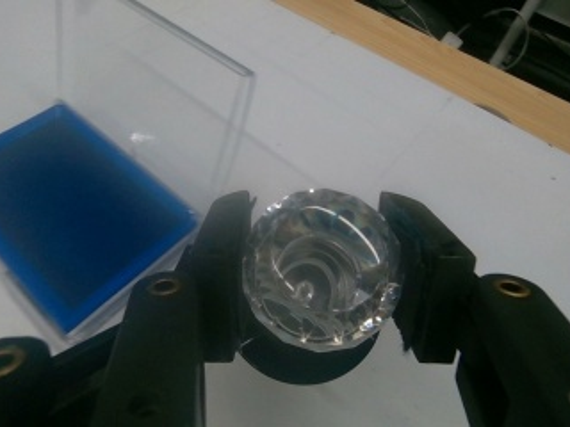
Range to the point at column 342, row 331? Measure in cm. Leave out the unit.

8.0

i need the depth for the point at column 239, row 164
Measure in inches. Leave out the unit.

10.0

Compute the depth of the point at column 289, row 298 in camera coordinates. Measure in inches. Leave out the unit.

3.3

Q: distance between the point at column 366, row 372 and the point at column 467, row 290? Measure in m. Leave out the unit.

0.126

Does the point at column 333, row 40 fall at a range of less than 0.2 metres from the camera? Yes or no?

no

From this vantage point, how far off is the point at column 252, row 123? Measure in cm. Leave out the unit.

27.6

